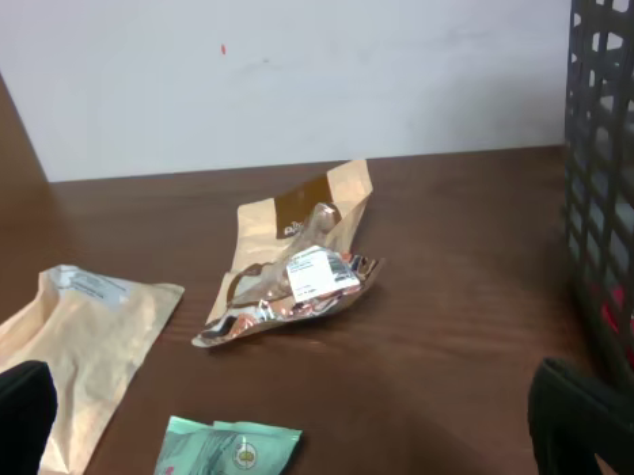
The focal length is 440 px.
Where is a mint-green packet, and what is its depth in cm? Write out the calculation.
Position in the image: (226, 448)
Endpoints: (163, 445), (295, 445)
Apparent size = 295 - 163 = 132 px
Actual size: about 7.6 cm
Depth = focal length * actual size / apparent size = 440 * 7.6 / 132 = 25.3 cm
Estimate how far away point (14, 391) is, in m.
0.08
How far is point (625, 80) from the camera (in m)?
0.20
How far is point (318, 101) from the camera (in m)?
0.59
